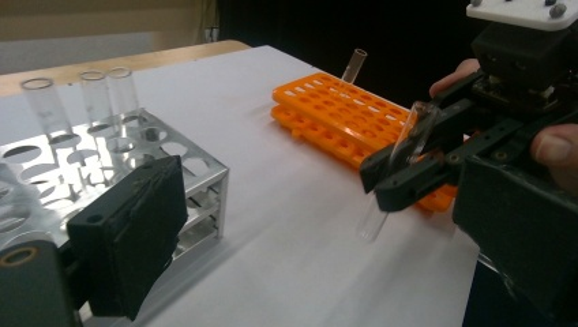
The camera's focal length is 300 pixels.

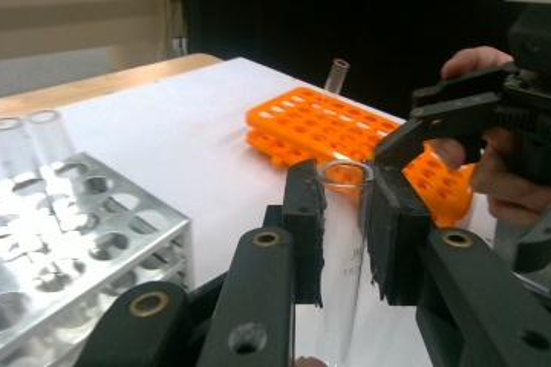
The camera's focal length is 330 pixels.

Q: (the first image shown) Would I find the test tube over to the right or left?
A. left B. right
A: A.
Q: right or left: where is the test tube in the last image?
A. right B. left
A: B.
